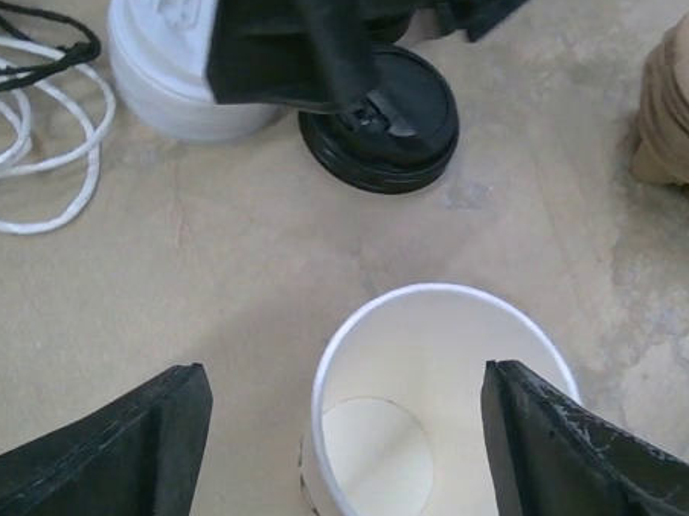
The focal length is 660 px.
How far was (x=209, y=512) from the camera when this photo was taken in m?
0.27

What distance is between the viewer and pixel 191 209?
1.073 feet

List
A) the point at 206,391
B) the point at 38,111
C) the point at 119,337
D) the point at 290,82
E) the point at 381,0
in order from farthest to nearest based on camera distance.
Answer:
the point at 38,111 → the point at 119,337 → the point at 290,82 → the point at 381,0 → the point at 206,391

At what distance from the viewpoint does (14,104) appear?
0.33 metres

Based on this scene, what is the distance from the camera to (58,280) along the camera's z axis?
0.30 m

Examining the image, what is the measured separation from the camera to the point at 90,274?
0.30 m

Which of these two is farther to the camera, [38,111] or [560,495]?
[38,111]

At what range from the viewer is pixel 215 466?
0.917 ft

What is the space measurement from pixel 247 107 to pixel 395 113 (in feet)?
0.26

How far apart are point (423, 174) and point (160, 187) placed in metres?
0.13

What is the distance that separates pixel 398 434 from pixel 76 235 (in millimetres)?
175

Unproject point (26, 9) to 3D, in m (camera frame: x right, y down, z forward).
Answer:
(-0.157, -0.123, 0.333)

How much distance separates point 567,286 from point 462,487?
5.28 inches

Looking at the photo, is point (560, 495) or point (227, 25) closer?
point (560, 495)

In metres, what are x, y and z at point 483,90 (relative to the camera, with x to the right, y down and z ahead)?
(0.087, -0.104, 0.404)

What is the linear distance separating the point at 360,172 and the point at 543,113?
0.14 m

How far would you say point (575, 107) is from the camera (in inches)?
16.39

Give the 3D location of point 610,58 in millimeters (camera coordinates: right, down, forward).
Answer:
(185, -138, 444)

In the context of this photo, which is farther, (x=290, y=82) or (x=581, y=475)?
(x=290, y=82)

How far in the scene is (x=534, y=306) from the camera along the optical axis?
0.35 metres

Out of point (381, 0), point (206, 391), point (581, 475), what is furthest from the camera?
point (381, 0)

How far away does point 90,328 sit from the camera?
292 mm

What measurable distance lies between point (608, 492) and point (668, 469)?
1.3 centimetres
